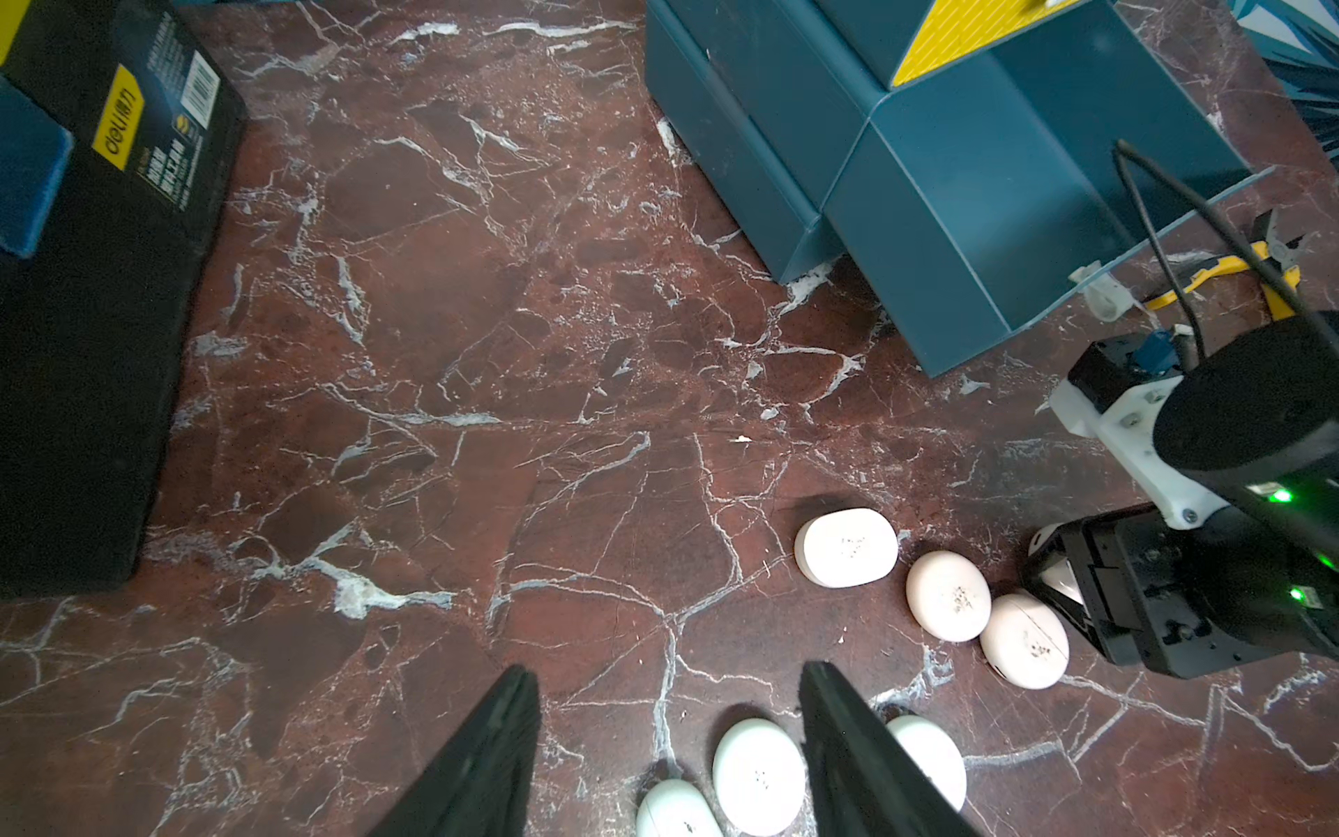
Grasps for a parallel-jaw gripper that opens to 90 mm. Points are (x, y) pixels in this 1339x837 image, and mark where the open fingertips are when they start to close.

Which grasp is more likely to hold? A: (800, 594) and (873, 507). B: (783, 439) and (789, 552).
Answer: A

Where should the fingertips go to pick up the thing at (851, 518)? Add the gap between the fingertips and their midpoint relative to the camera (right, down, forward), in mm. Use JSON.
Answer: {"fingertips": [[828, 498], [846, 605]], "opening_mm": 62, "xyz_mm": [107, 79, 298]}

